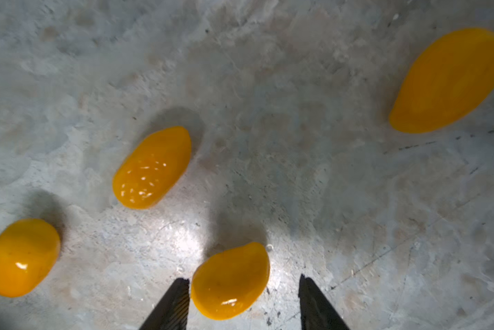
Operator: distance camera the glossy yellow oval kumquat @ column 155, row 165
Use a full sentence.
Robot: The distance between the lens and the glossy yellow oval kumquat @ column 155, row 165 is 91mm.
Operator: Figure out whether the glossy yellow oval kumquat @ column 155, row 165 lies left or right of the hand. Use a full sentence.
Robot: The lateral correction needed for the glossy yellow oval kumquat @ column 155, row 165 is to the left.
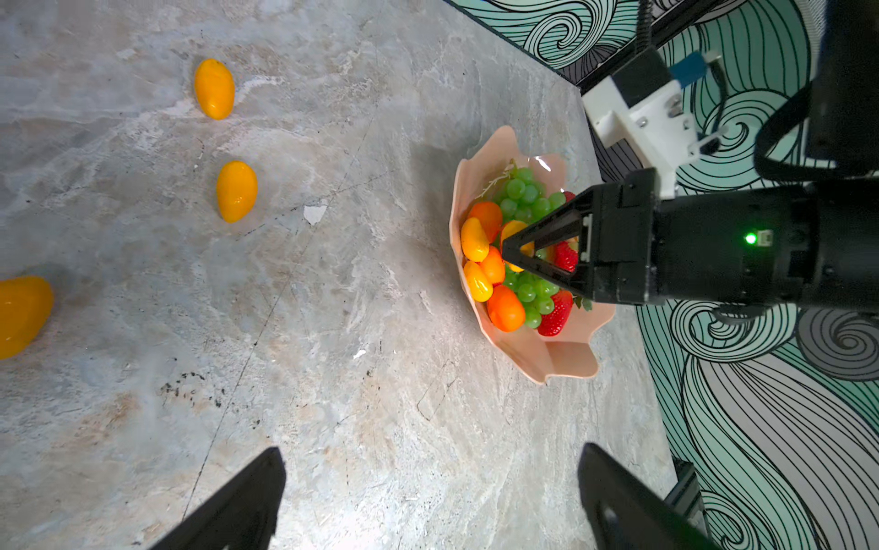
Operator: distance camera the fruit bowl @ column 560, row 356
Use a full sentence.
Robot: The distance between the lens and the fruit bowl @ column 560, row 356 is 315mm.
Operator: Figure out whether the fruit bowl @ column 560, row 356 lies left or right of the hand. Use a full sentence.
Robot: The lateral correction needed for the fruit bowl @ column 560, row 356 is to the right.
